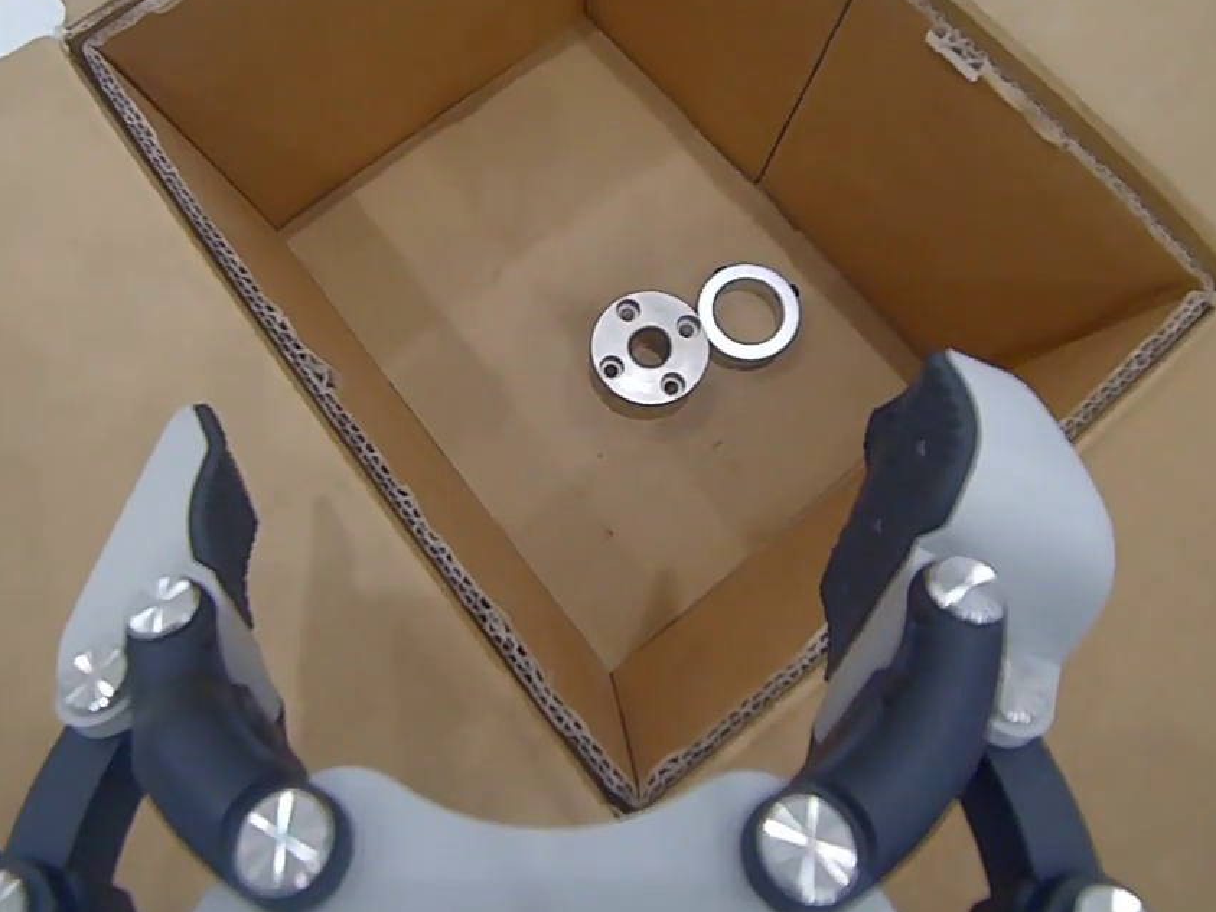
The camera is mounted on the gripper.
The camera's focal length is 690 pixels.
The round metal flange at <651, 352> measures 6 centimetres across.
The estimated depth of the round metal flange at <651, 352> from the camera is 35 centimetres.
